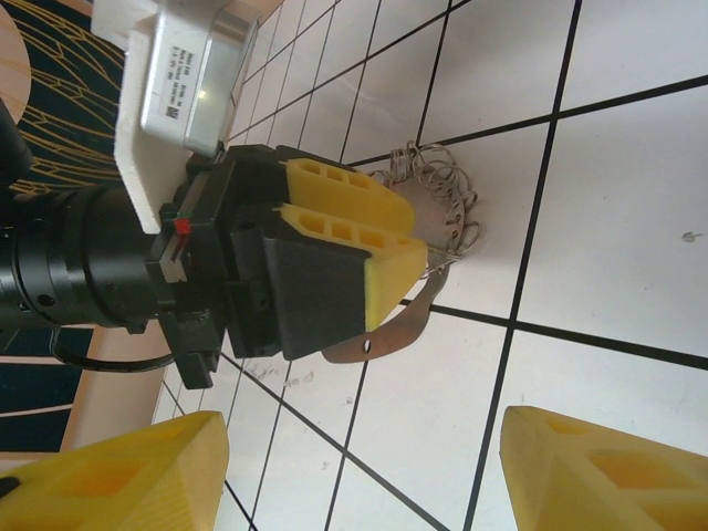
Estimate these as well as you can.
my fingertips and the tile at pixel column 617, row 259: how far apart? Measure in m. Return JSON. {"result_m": 0.129}
